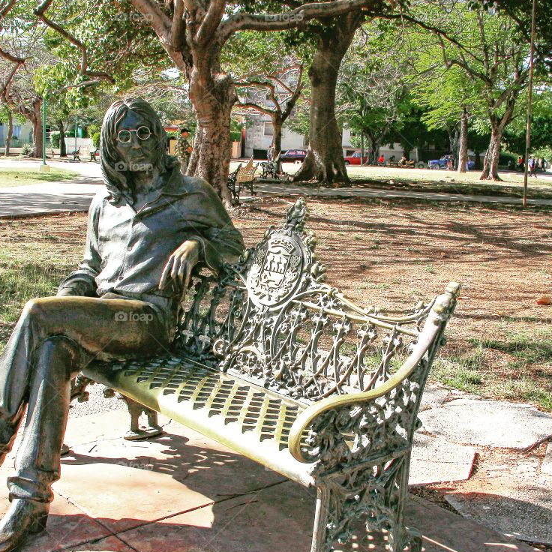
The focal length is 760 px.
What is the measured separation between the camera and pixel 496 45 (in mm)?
29485

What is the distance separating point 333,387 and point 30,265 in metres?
6.99

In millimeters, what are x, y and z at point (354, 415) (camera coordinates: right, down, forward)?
(278, 493, 2688)

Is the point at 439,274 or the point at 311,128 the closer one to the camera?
the point at 439,274

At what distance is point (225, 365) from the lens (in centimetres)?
388

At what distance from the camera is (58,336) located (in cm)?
324

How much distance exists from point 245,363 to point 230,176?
1472 cm

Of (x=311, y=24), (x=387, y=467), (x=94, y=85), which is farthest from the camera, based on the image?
(x=311, y=24)

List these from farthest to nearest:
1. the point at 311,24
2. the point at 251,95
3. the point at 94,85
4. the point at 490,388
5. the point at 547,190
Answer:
the point at 251,95
the point at 547,190
the point at 311,24
the point at 94,85
the point at 490,388

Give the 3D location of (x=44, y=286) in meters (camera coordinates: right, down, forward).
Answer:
(-2.47, 0.11, 8.10)

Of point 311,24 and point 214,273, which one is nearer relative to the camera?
point 214,273

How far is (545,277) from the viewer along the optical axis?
998 centimetres

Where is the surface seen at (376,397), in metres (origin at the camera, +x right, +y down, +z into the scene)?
(0.36, 0.44, 2.73)

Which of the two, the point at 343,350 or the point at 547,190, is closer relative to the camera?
the point at 343,350

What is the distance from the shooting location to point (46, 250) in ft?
35.4

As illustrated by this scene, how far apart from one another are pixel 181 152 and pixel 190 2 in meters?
9.71

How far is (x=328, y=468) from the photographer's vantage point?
260 centimetres

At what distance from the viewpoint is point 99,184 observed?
81.3 ft

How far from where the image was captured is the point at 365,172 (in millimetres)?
41615

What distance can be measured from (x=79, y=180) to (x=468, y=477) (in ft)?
82.1

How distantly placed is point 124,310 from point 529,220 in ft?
48.4

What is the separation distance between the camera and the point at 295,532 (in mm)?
3171

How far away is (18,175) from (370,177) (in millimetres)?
14626
